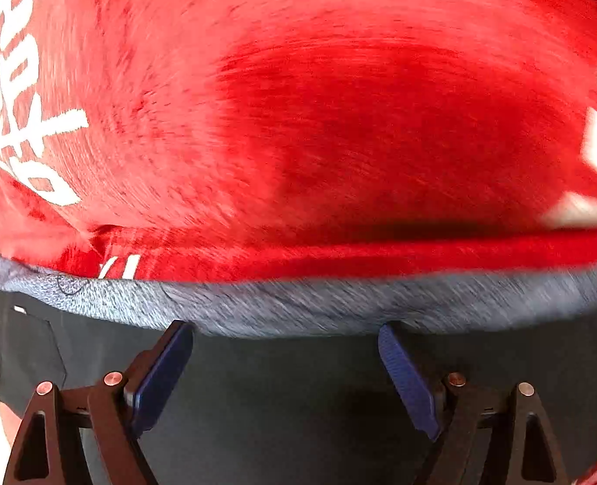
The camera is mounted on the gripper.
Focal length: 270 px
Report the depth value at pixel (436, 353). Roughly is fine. 10 centimetres.
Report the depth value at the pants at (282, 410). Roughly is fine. 10 centimetres.
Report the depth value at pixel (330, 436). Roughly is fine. 9 centimetres.
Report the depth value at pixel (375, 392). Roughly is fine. 10 centimetres.
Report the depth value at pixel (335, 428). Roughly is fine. 10 centimetres.
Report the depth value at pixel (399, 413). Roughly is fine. 9 centimetres.
